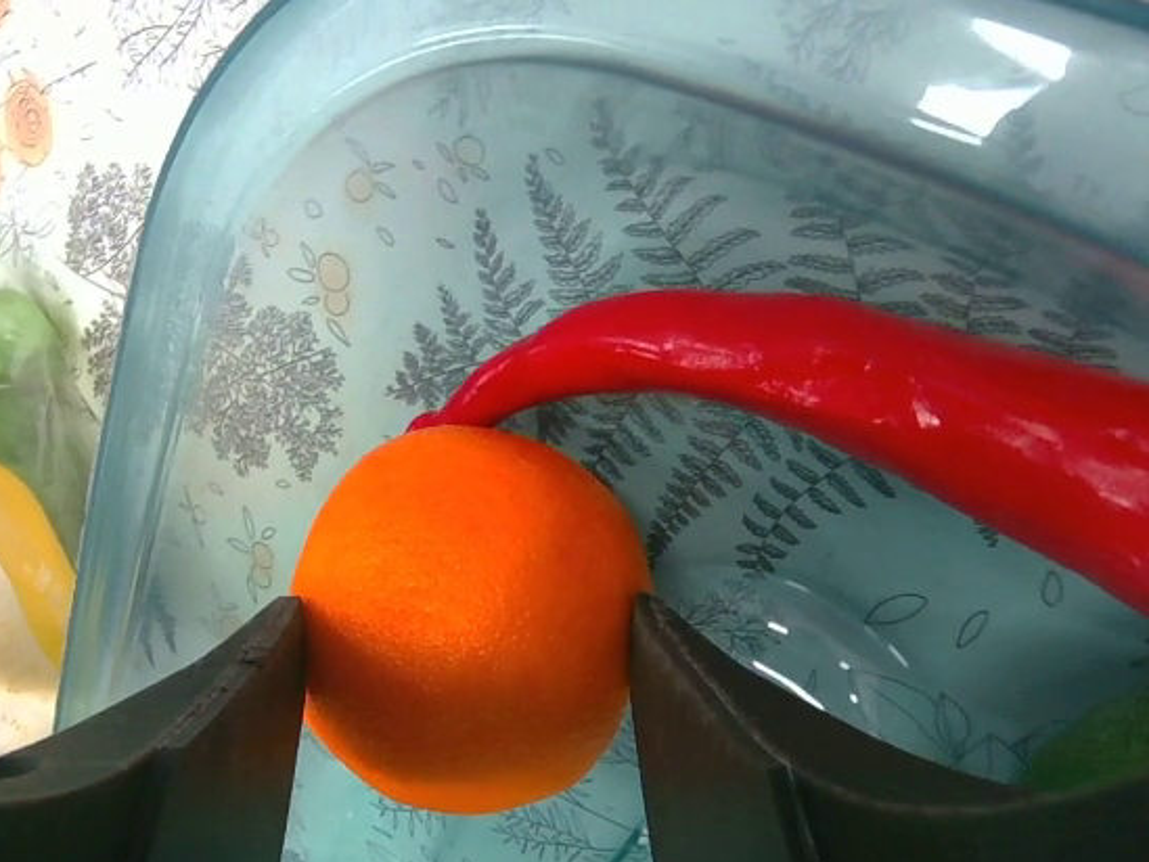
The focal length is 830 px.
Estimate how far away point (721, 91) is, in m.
0.152
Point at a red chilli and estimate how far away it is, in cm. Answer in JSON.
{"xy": [1020, 438], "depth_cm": 10.8}
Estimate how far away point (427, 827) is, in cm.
25.4
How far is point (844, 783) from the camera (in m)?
0.069
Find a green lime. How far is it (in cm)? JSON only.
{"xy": [1104, 747], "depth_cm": 14.1}
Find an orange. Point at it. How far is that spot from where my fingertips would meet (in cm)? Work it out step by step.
Where the fingertips would meet: at (472, 617), depth ≈ 14.9 cm
Orange: at (471, 574), depth ≈ 13.5 cm
Forward = object depth - fingertip depth = 13.5 - 14.9 = -1.4 cm
Right of the fingertips ≈ 0.0 cm
Down from the fingertips ≈ -0.9 cm
Distance = √(forward² + right² + down²) = √((-1.4)² + 0.0² + (-0.9)²) = 1.7 cm
